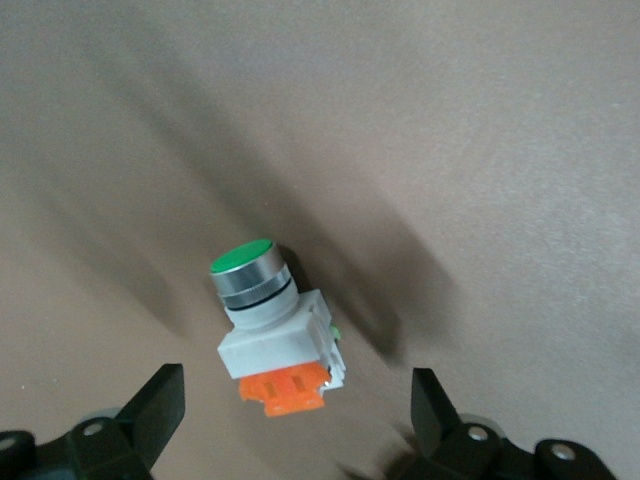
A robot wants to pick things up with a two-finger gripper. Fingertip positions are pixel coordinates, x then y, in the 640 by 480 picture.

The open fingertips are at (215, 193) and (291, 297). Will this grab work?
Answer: No

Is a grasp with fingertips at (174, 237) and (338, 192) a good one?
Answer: No

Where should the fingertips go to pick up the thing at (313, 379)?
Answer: [[219, 328], [350, 299]]

